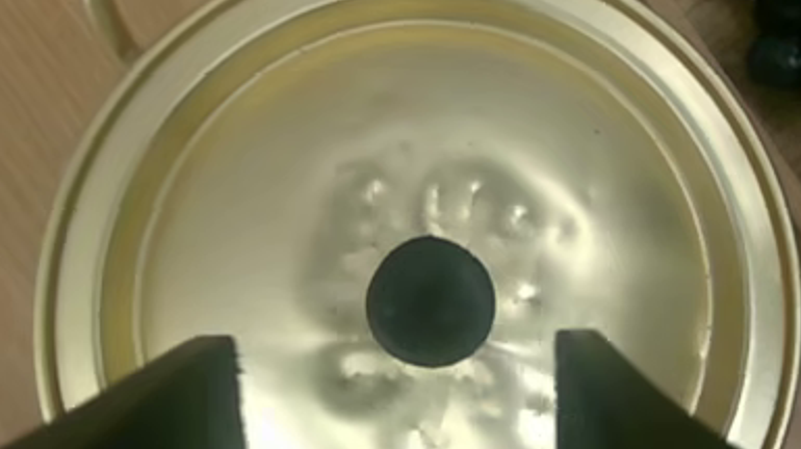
| the knob aperture needed | 25 mm. |
